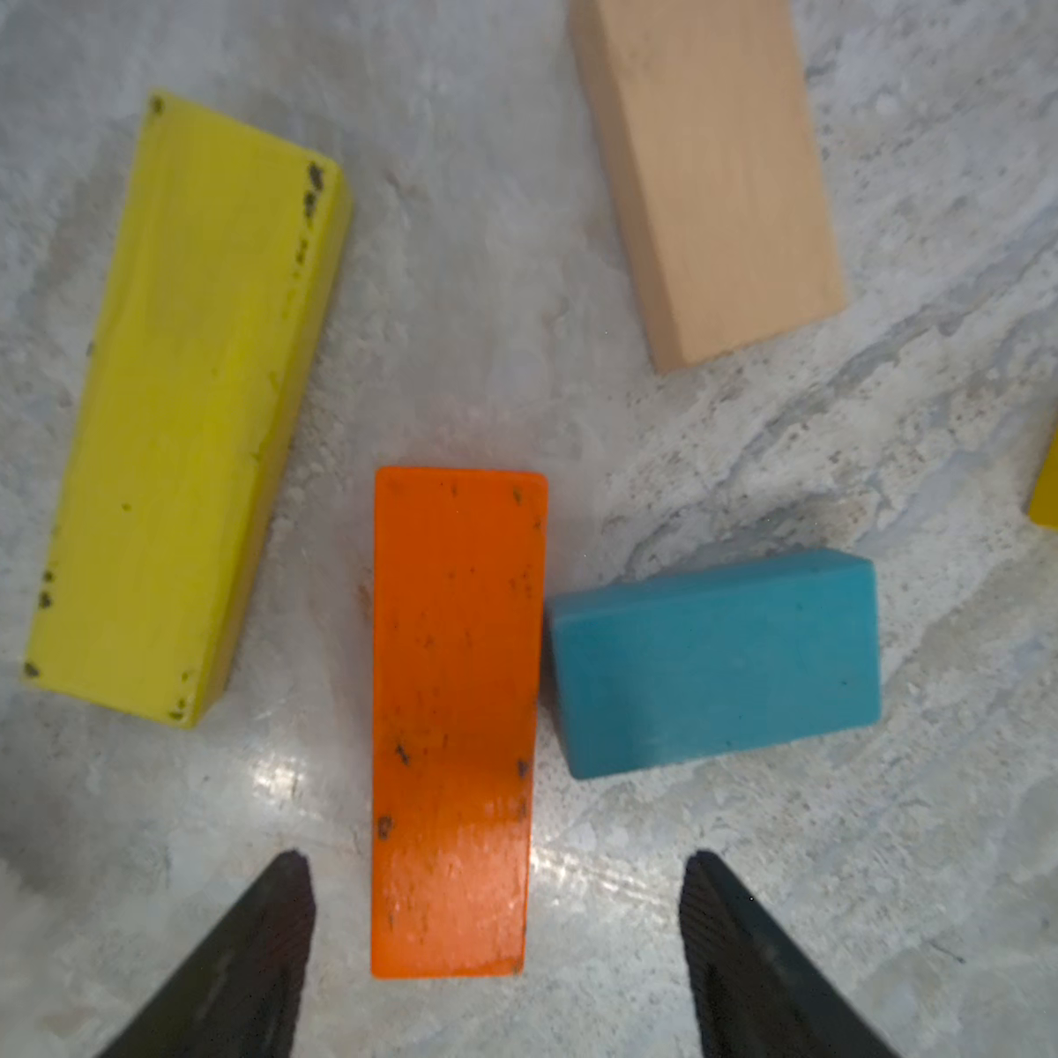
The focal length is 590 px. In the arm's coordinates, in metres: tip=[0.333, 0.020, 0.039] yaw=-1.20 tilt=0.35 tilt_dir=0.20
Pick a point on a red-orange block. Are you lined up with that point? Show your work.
Red-orange block: at (455, 713)
Going straight down, the gripper lands at: (498, 828)
Error right in the image: about -0.008 m
Error up in the image: about 0.020 m
Image right, in the arm's axes = (cos(yaw), sin(yaw)) = (cos(-1.20), sin(-1.20)) = (0.362, -0.932)
Image up, in the arm's axes = (-sin(yaw), cos(yaw)) = (0.932, 0.362)
Move = error right * image right + error up * image up = -0.008 * (0.362, -0.932) + 0.020 * (0.932, 0.362) = (0.016, 0.015) m
New position = tip + move = (0.333, 0.020) + (0.016, 0.015) = (0.349, 0.035) m
Distance to move = sqrt(0.016^2 + 0.015^2) = 0.022 m
Lined up (within 0.02 m)? 0.022 >= 0.02, so no
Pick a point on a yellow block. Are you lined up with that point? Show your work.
Yellow block: at (188, 413)
Going straight down, the gripper lands at: (498, 828)
Error right in the image: about -0.049 m
Error up in the image: about 0.068 m
Image right, in the arm's axes = (cos(yaw), sin(yaw)) = (cos(-1.20), sin(-1.20)) = (0.362, -0.932)
Image up, in the arm's axes = (-sin(yaw), cos(yaw)) = (0.932, 0.362)
Move = error right * image right + error up * image up = -0.049 * (0.362, -0.932) + 0.068 * (0.932, 0.362) = (0.046, 0.070) m
New position = tip + move = (0.333, 0.020) + (0.046, 0.070) = (0.379, 0.090) m
Distance to move = sqrt(0.046^2 + 0.070^2) = 0.084 m
Lined up (within 0.02 m)? 0.084 >= 0.02, so no
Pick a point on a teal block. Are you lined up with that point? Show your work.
Teal block: at (716, 664)
Going straight down, the gripper lands at: (498, 828)
Error right in the image: about 0.038 m
Error up in the image: about 0.027 m
Image right, in the arm's axes = (cos(yaw), sin(yaw)) = (cos(-1.20), sin(-1.20)) = (0.362, -0.932)
Image up, in the arm's axes = (-sin(yaw), cos(yaw)) = (0.932, 0.362)
Move = error right * image right + error up * image up = 0.038 * (0.362, -0.932) + 0.027 * (0.932, 0.362) = (0.039, -0.026) m
New position = tip + move = (0.333, 0.020) + (0.039, -0.026) = (0.372, -0.006) m
Distance to move = sqrt(0.039^2 + (-0.026)^2) = 0.047 m
Lined up (within 0.02 m)? 0.047 >= 0.02, so no
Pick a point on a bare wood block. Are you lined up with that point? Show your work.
Bare wood block: at (711, 174)
Going straight down, the gripper lands at: (498, 828)
Error right in the image: about 0.033 m
Error up in the image: about 0.102 m
Image right, in the arm's axes = (cos(yaw), sin(yaw)) = (cos(-1.20), sin(-1.20)) = (0.362, -0.932)
Image up, in the arm's axes = (-sin(yaw), cos(yaw)) = (0.932, 0.362)
Move = error right * image right + error up * image up = 0.033 * (0.362, -0.932) + 0.102 * (0.932, 0.362) = (0.107, 0.006) m
New position = tip + move = (0.333, 0.020) + (0.107, 0.006) = (0.440, 0.026) m
Distance to move = sqrt(0.107^2 + 0.006^2) = 0.107 m
Lined up (within 0.02 m)? 0.107 >= 0.02, so no
